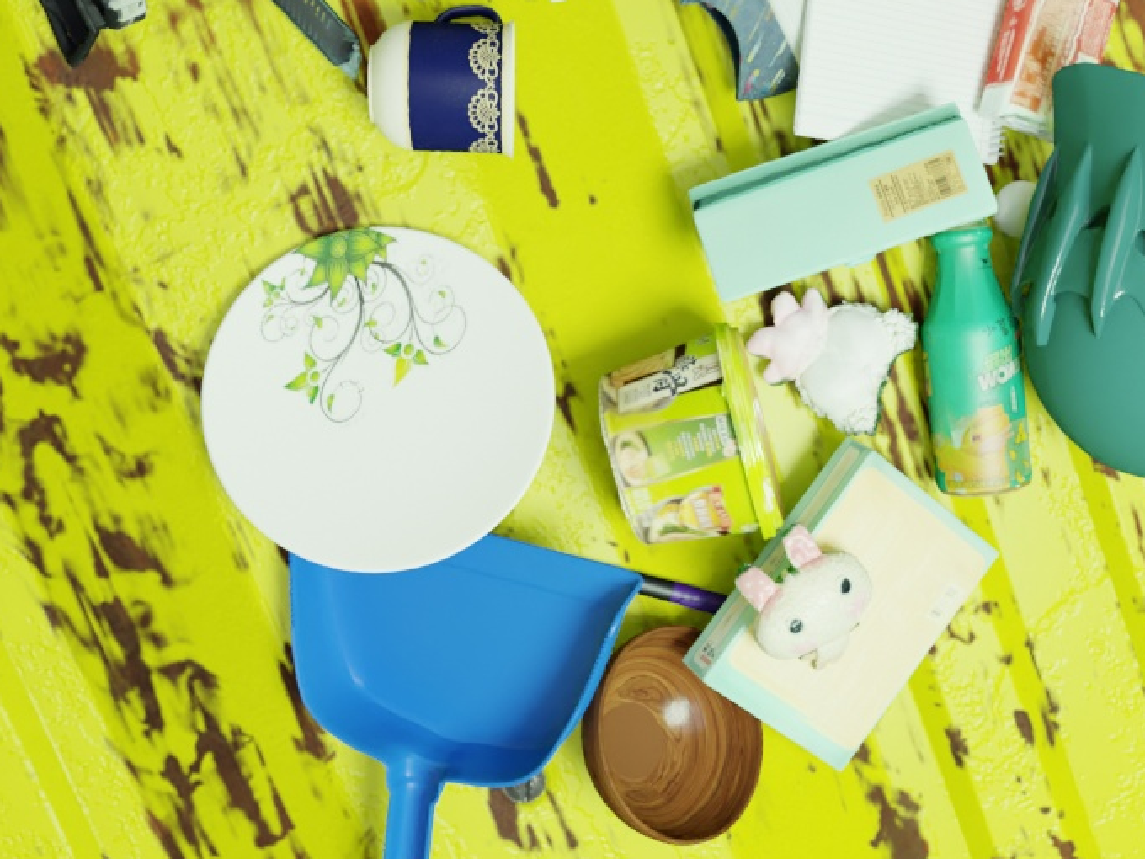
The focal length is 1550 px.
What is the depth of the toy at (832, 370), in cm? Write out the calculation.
Edge pixels: (746, 343), (878, 407)
True size ≈ 10.2 cm
Size in pixels = √((878 − 746)² + (407 − 343)²) = 147 px
Depth = focal length × true size ÷ size in pixels = 1550 × 10.2 ÷ 147 = 107.6 cm
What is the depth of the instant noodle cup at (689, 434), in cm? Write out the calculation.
Edge pixels: (721, 325), (767, 538)
True size ≈ 14.3 cm
Size in pixels = √((767 − 721)² + (538 − 325)²) = 218 px
Depth = focal length × true size ÷ size in pixels = 1550 × 14.3 ÷ 218 = 101.7 cm
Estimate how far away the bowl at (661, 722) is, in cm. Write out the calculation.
Edge pixels: (673, 625), (673, 843)
True size ≈ 15.1 cm
Size in pixels = 843 − 625 = 218 px
Depth = focal length × true size ÷ size in pixels = 1550 × 15.1 ÷ 218 = 107.4 cm
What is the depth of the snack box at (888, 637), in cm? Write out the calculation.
Edge pixels: (926, 492), (761, 721)
True size ≈ 19.6 cm
Size in pixels = √((926 − 761)² + (721 − 492)²) = 282 px
Depth = focal length × true size ÷ size in pixels = 1550 × 19.6 ÷ 282 = 107.7 cm
